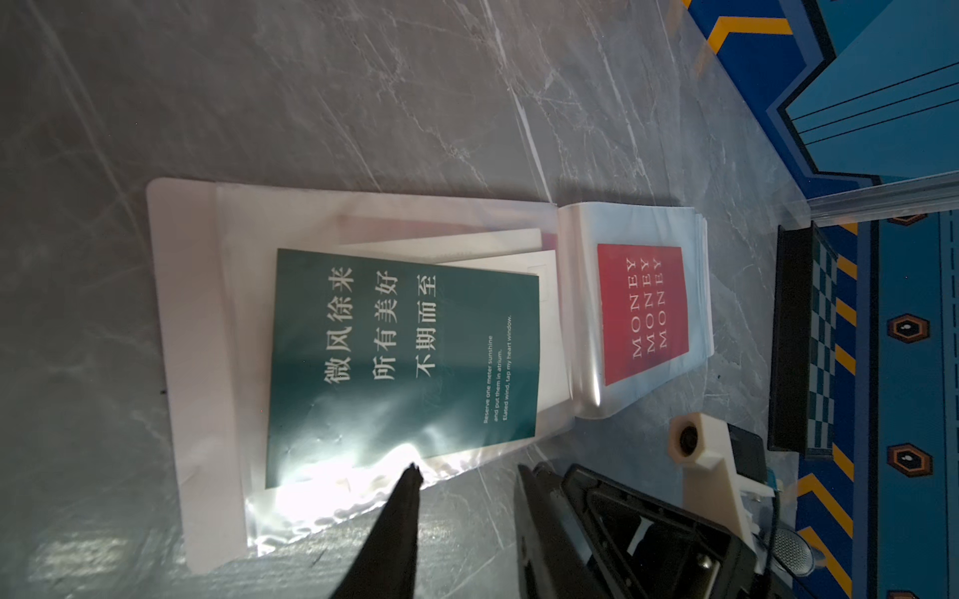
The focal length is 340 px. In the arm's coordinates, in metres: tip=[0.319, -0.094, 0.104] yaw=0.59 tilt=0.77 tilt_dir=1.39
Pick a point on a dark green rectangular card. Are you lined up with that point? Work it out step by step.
Dark green rectangular card: at (407, 346)
Spot straight below the gripper: (381, 418)
Error right in the picture ≈ 0.013 m
Error up in the picture ≈ 0.031 m
Picture right, in the arm's axes = (cos(yaw), sin(yaw)) = (cos(0.59), sin(0.59)) = (0.831, 0.556)
Picture up, in the arm's axes = (-sin(yaw), cos(yaw)) = (-0.556, 0.831)
Move = error right × picture right + error up × picture up = 0.013 × (0.831, 0.556) + 0.031 × (-0.556, 0.831) = (-0.006, 0.033) m
New position = tip + move = (0.319, -0.094) + (-0.006, 0.033) = (0.313, -0.061) m
Distance to move = √((-0.006)² + 0.033²) = 0.034 m
Lined up (within 0.02 m)? 0.034 ≥ 0.02, so no
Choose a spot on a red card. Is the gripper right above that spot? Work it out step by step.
Red card: at (641, 271)
Spot straight below the gripper: (381, 418)
Error right in the picture ≈ 0.211 m
Error up in the picture ≈ 0.078 m
Picture right, in the arm's axes = (cos(yaw), sin(yaw)) = (cos(0.59), sin(0.59)) = (0.831, 0.556)
Picture up, in the arm's axes = (-sin(yaw), cos(yaw)) = (-0.556, 0.831)
Move = error right × picture right + error up × picture up = 0.211 × (0.831, 0.556) + 0.078 × (-0.556, 0.831) = (0.132, 0.182) m
New position = tip + move = (0.319, -0.094) + (0.132, 0.182) = (0.451, 0.088) m
Distance to move = √(0.132² + 0.182²) = 0.225 m
Lined up (within 0.02 m)? 0.225 ≥ 0.02, so no
